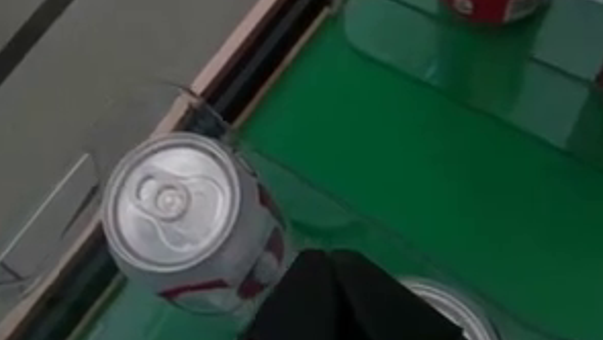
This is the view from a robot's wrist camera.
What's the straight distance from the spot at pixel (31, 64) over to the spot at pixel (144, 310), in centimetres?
137.1cm
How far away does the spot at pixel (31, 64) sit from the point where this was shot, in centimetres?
156.4cm
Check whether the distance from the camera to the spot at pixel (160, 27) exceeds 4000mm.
No
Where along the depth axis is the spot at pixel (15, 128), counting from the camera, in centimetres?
150.7cm
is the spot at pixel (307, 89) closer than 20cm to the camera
No
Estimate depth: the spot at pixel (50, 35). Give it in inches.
62.5in
